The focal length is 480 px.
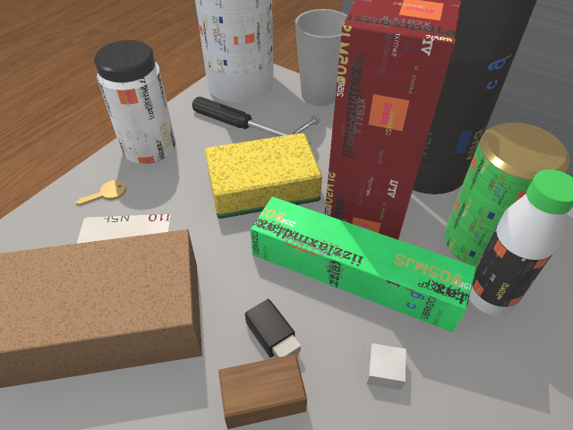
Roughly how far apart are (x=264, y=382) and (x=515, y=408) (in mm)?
189

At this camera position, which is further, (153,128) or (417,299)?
(153,128)

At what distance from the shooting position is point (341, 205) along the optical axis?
44.3cm

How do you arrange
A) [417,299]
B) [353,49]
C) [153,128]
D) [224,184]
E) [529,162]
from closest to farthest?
[353,49], [529,162], [417,299], [224,184], [153,128]

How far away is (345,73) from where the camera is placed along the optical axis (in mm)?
342

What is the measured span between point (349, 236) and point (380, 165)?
0.07 meters

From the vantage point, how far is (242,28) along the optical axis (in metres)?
0.54

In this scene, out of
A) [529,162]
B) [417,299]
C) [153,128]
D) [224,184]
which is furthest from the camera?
[153,128]

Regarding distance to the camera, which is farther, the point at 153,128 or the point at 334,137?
the point at 153,128

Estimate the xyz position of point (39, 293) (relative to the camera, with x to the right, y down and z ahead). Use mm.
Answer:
(-185, 59, 360)

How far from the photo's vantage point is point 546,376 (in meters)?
0.37

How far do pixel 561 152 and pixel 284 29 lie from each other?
78.48 inches

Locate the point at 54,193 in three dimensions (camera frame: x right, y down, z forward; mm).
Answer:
(-244, -23, 503)

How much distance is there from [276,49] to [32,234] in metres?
1.76

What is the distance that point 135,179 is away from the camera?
517mm

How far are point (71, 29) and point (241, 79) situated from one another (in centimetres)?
195.9

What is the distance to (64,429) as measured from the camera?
1.141 ft

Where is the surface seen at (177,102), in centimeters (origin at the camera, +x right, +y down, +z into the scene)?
(-13.8, -14.3, 60.8)

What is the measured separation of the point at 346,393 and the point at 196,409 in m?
0.11

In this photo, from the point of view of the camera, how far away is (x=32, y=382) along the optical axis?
368 mm

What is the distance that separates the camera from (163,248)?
388 millimetres

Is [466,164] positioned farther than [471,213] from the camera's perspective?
Yes

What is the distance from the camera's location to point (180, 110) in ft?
1.96
